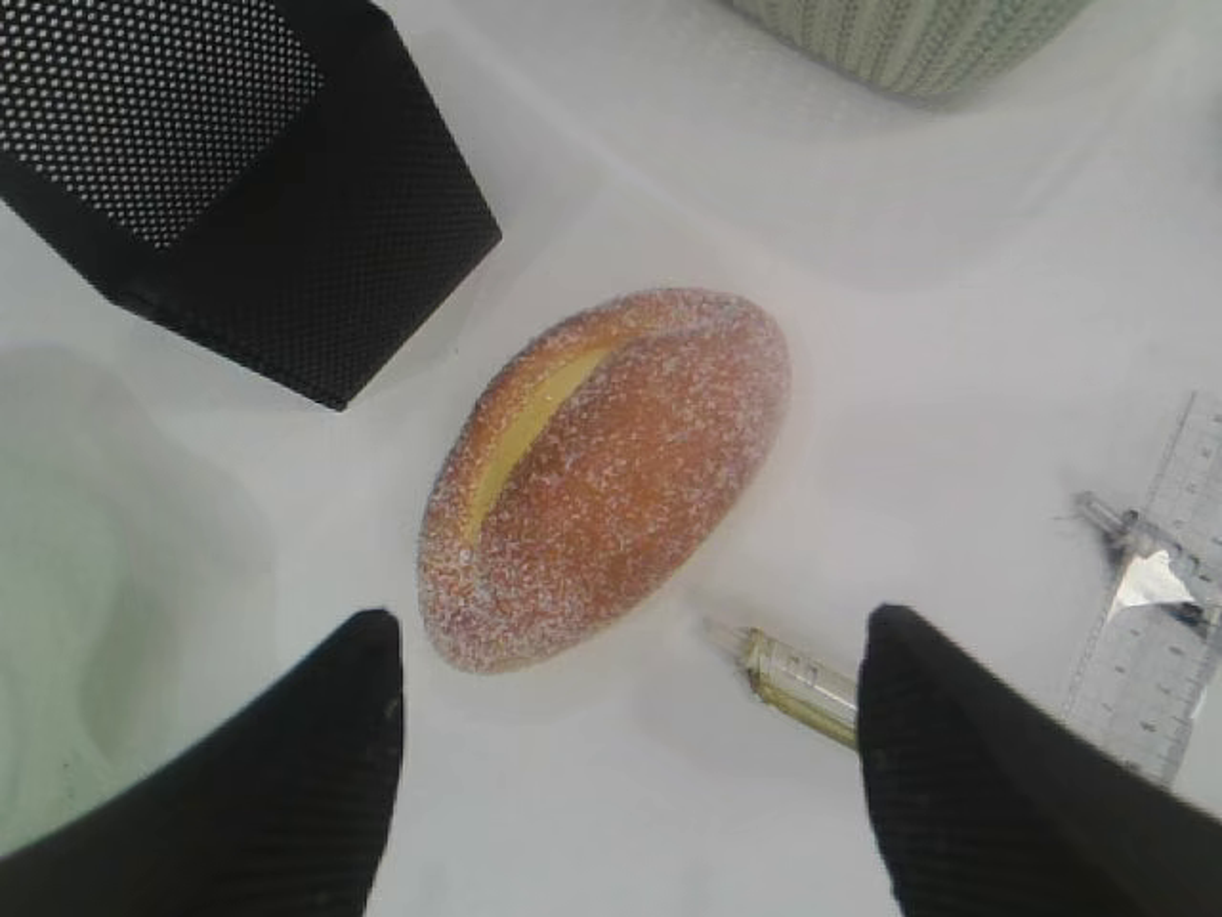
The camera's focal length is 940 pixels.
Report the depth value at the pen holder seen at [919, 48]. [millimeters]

238 mm

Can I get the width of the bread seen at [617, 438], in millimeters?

59 mm

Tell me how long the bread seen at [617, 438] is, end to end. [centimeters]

11.1 cm

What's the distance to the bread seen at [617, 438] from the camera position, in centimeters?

19.9 cm

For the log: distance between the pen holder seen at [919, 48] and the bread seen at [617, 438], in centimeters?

13.0 cm

